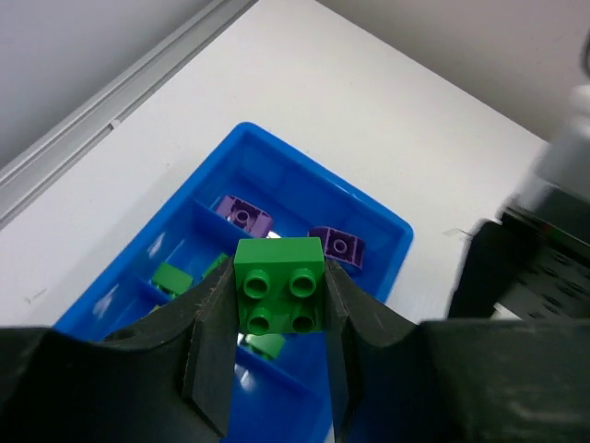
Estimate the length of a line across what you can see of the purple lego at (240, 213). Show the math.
True span ~ 5.7 cm
Opposite edges: (221, 201), (269, 231)
Span in pixels = sqrt((269 - 221)**2 + (231 - 201)**2) = 57 px
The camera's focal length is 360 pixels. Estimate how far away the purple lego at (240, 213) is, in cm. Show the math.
Distance = focal length * true span / span in pixels = 360 * 5.7 / 57 = 36.0 cm
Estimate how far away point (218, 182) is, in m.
0.360
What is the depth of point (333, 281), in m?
0.115
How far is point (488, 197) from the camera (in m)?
0.506
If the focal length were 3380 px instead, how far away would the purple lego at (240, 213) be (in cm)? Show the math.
Distance = focal length * true span / span in pixels = 3380 * 5.7 / 57 = 338.0 cm
